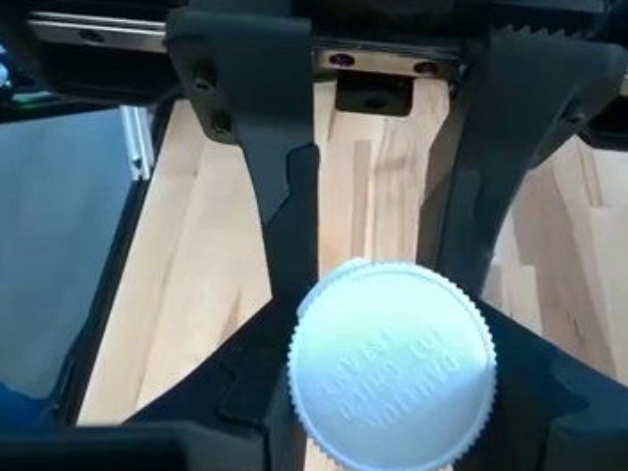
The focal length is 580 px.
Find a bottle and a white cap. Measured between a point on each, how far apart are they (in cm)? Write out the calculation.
Bottle: pixel (359, 418), depth ≈ 7.0 cm
White cap: pixel (391, 370), depth ≈ 7.1 cm
Gap in the image plane ≈ 0.7 cm
Depth gap = 7.1 - 7.0 = 0.1 cm
Total distance = sqrt(gap in the image plane^2 + depth gap^2) = sqrt(0.7^2 + 0.1^2) = 0.7 cm
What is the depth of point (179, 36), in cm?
12.4
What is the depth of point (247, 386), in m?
0.066
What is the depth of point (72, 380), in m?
0.484
